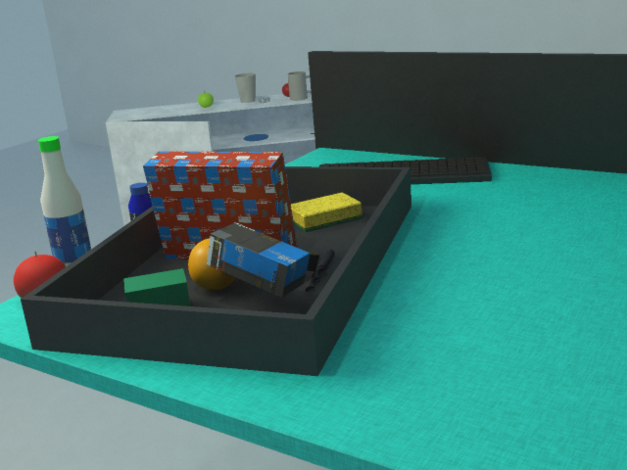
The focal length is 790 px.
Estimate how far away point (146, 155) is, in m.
3.075
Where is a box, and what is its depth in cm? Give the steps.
Position in the image: (217, 196)
Endpoints: (153, 208), (288, 192)
Span in the image = √((288 − 153)² + (208 − 192)²) = 136 px
Actual span ≈ 22.2 cm
Depth = focal length × actual span ÷ span in the image = 790 × 22.2 ÷ 136 = 129.0 cm
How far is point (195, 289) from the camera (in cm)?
118.4
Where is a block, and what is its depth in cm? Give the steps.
Position in the image: (158, 289)
Endpoints: (125, 297), (186, 287)
Span in the image = √((186 − 125)² + (297 − 287)²) = 62 px
Actual span ≈ 8.3 cm
Depth = focal length × actual span ÷ span in the image = 790 × 8.3 ÷ 62 = 105.8 cm
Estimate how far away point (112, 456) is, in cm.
231.7
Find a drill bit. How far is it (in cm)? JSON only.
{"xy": [319, 268], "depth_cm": 118.7}
